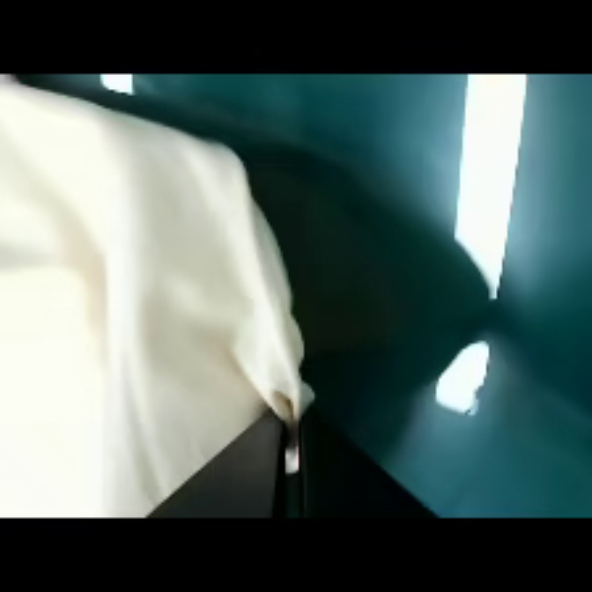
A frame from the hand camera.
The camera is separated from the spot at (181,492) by 0.113 m.
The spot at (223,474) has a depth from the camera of 0.122 m.
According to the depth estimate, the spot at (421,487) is 0.189 m from the camera.
